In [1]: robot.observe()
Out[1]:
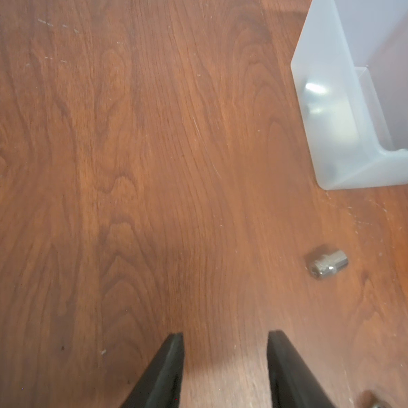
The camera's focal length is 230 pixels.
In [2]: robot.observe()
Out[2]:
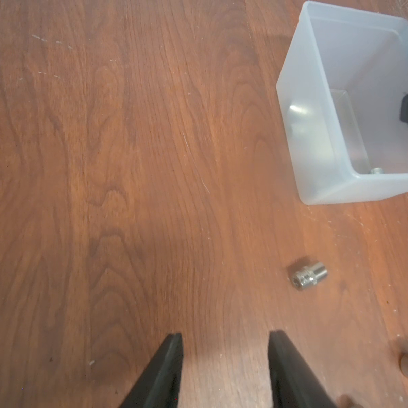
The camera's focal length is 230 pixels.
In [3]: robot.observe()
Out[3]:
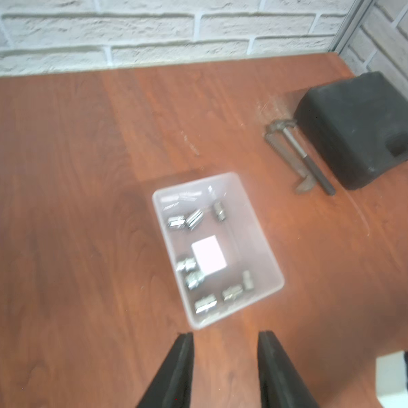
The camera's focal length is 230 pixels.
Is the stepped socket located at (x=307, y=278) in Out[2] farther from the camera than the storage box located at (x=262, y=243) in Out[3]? No.
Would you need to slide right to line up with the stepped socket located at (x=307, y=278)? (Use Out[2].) Yes.
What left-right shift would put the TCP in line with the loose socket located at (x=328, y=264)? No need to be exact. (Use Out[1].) Right: 3 inches.
